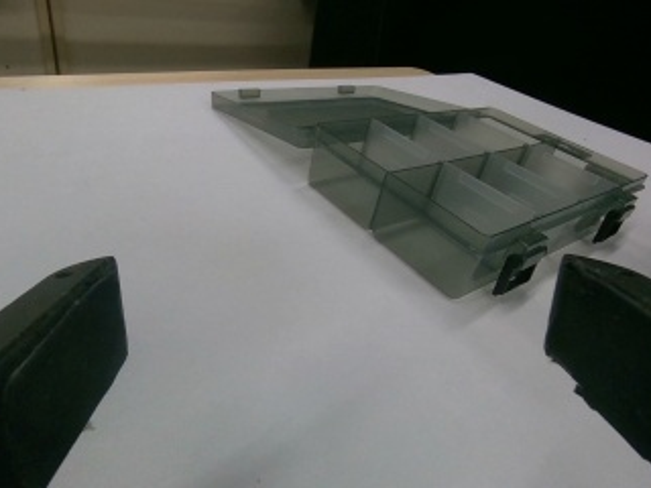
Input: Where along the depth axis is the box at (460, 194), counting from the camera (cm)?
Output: Around 25.9 cm.
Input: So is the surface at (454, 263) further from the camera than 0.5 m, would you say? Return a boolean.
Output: false
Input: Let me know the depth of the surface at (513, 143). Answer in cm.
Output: Roughly 33.2 cm.
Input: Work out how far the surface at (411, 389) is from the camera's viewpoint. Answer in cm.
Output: 17.7 cm or so.
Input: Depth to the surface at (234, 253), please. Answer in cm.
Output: I'd estimate 22.0 cm.
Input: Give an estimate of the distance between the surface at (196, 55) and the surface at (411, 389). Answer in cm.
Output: The distance is about 164.3 cm.
